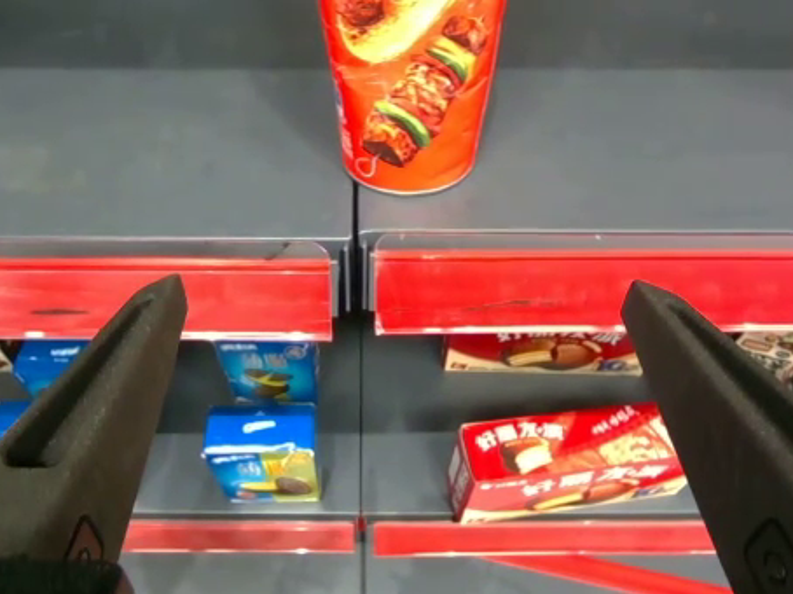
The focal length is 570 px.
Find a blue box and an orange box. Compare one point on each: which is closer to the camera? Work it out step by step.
Blue box: at (259, 439), depth ≈ 45.4 cm
Orange box: at (411, 46), depth ≈ 20.8 cm
Depths: 20.8 < 45.4
Closer to the camera: orange box
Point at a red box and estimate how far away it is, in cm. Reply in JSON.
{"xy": [538, 463], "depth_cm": 46.3}
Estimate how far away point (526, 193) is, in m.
0.259
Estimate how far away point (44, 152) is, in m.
0.290
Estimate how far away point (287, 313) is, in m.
0.255
